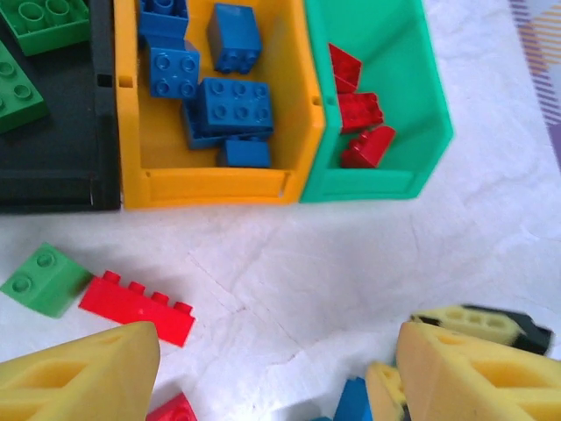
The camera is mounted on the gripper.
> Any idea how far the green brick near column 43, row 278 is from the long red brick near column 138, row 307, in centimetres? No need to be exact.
Estimated: 5 cm.
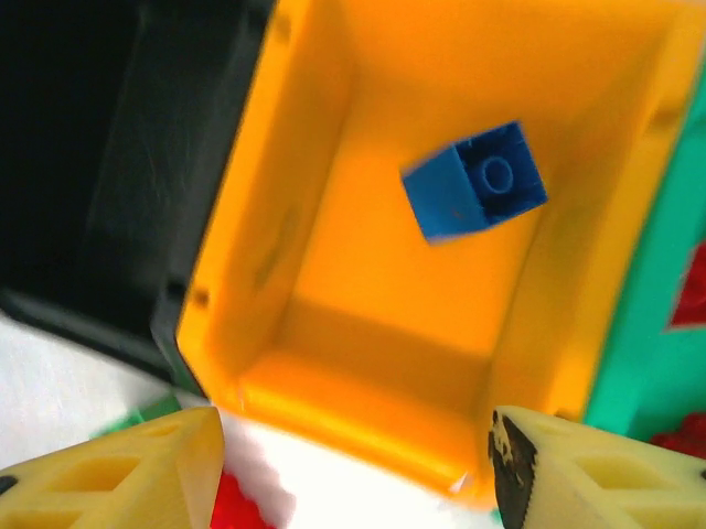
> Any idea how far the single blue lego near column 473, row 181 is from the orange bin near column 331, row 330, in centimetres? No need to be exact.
Estimated: 10 cm.
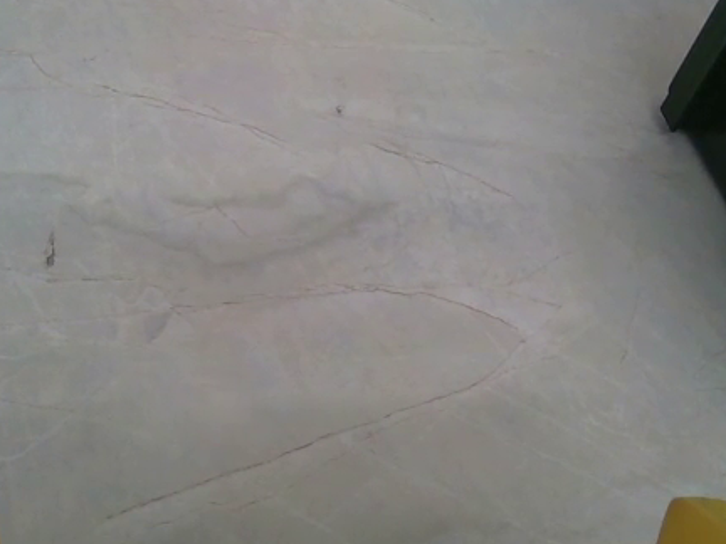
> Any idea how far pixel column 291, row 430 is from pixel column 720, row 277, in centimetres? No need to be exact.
Estimated: 15 cm.
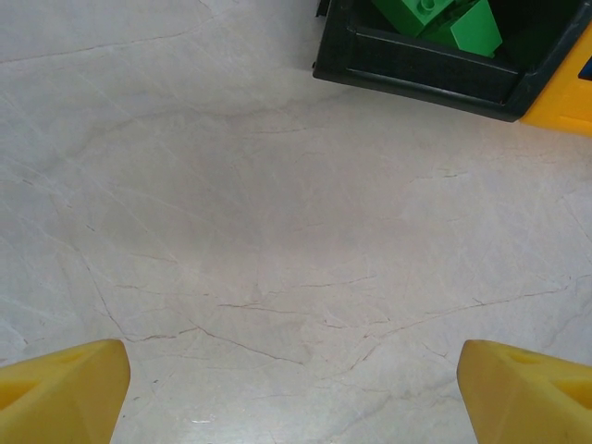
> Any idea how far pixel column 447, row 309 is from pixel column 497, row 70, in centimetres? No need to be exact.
Estimated: 13 cm.
